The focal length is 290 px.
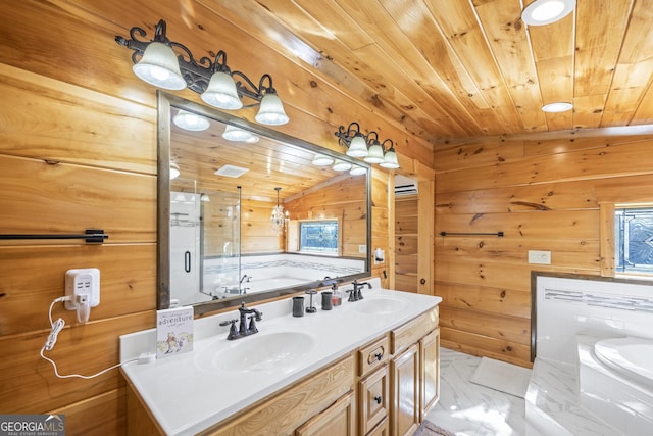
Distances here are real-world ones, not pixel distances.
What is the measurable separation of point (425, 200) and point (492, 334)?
5.18ft

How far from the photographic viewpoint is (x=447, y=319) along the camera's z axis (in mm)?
3375

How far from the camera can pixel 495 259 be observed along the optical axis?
3.09 meters

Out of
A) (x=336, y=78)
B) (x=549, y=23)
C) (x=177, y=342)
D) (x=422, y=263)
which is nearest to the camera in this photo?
(x=177, y=342)

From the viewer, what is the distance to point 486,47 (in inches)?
62.4

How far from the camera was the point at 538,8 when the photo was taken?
126 cm

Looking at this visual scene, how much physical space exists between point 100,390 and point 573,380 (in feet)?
10.8

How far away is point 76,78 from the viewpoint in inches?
39.4

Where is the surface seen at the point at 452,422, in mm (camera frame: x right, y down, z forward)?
(907, 1469, 2119)

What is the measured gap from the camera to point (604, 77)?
176 centimetres

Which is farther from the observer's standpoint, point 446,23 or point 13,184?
point 446,23

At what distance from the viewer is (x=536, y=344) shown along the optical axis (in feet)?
9.32

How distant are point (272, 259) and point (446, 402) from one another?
1.87 m

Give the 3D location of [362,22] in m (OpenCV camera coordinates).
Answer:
(0.18, -0.98, 1.47)

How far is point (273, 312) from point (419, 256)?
92.1 inches

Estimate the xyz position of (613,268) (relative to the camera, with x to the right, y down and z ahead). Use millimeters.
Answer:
(2457, 428, 2518)

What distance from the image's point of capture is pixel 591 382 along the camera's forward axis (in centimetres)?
197

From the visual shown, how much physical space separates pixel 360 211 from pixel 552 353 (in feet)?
7.52

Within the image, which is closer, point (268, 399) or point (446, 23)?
point (268, 399)

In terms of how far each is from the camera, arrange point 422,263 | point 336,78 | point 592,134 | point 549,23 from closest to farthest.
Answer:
1. point 549,23
2. point 336,78
3. point 592,134
4. point 422,263

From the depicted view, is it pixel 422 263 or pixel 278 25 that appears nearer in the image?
pixel 278 25

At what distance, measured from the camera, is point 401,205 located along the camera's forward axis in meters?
3.98

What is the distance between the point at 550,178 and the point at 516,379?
74.6 inches
